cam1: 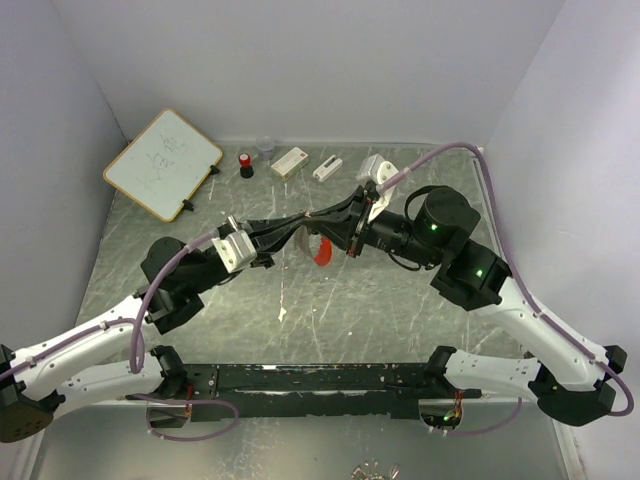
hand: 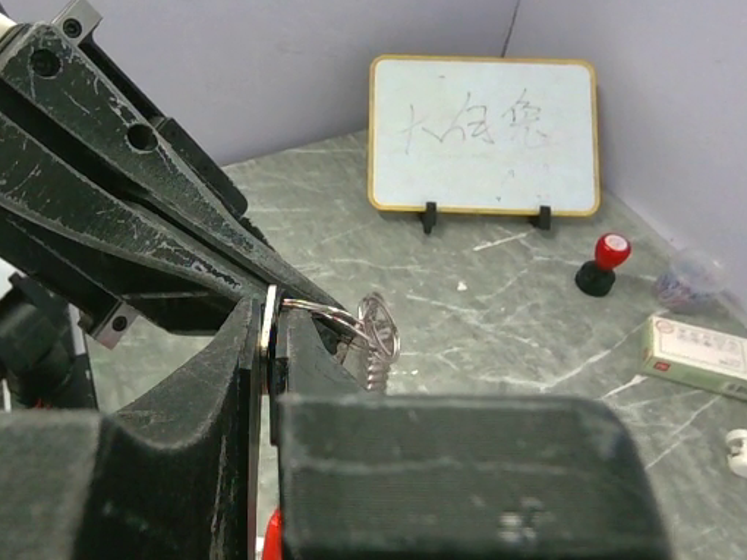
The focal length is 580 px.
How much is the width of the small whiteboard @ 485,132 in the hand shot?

212 millimeters

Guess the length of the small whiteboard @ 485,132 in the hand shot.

305 millimeters

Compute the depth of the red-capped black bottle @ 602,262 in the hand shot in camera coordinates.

651 millimeters

